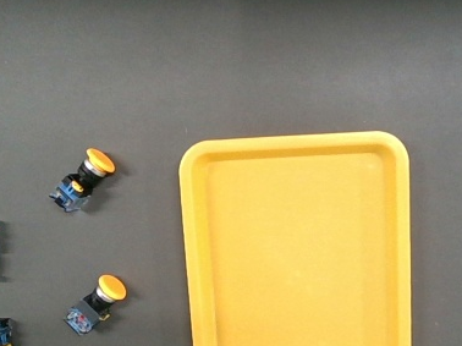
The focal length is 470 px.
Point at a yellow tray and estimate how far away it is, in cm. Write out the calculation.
Location: (296, 220)
Edges: (189, 278), (410, 267)
Size in pixels = sqrt((410 - 189)^2 + (278 - 267)^2) = 221 px
Actual size ≈ 26.6 cm
Distance from the camera = focal length * actual size / size in pixels = 470 * 26.6 / 221 = 56.6 cm
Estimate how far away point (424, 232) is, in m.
0.574
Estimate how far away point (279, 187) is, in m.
0.583
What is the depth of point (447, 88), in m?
0.548
